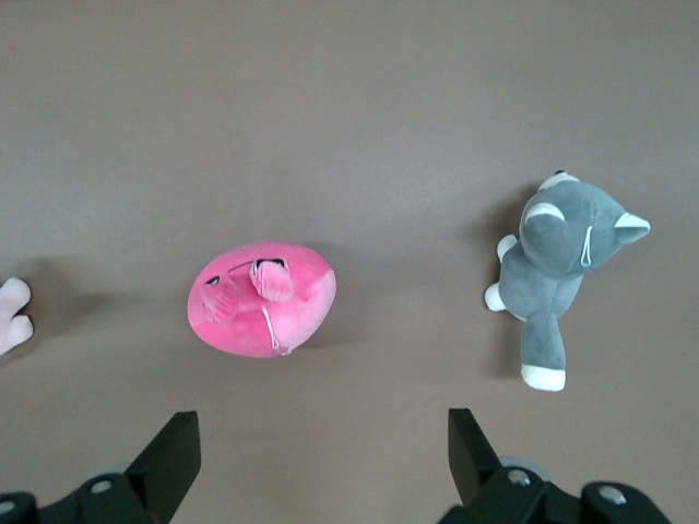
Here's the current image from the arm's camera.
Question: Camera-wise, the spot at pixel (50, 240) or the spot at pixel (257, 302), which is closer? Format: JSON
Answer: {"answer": "spot at pixel (257, 302)"}

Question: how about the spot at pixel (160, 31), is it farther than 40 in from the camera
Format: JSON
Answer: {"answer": false}

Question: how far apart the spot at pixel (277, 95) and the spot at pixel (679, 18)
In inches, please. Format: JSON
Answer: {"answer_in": 22.7}

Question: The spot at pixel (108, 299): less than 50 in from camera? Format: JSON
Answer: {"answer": true}

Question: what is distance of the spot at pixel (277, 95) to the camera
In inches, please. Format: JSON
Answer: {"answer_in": 23.5}

